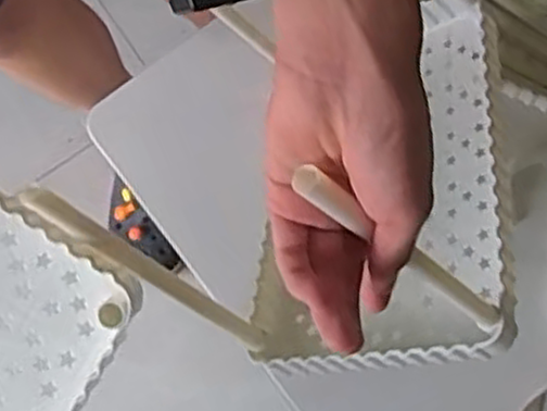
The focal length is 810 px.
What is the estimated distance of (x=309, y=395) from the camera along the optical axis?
2.259 ft

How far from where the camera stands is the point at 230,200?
73.2 cm

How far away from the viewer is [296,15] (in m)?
0.305

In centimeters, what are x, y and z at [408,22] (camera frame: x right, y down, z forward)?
(5.3, -7.1, 30.6)

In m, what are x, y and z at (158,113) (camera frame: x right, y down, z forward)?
(-0.105, -0.086, 0.756)

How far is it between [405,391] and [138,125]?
1.103 ft

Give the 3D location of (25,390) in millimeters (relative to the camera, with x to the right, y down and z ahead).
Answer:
(-147, 109, 509)

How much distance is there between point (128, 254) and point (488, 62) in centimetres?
29.4

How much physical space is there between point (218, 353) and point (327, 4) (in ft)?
2.789

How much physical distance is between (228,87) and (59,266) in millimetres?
304

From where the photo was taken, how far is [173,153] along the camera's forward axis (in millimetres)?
747

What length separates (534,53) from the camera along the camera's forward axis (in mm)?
713

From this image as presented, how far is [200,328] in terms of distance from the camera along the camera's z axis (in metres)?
1.091

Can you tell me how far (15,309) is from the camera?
1.644ft

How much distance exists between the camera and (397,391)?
68.6 cm

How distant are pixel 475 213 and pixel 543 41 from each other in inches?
9.66

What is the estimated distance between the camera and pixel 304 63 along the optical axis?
309 millimetres
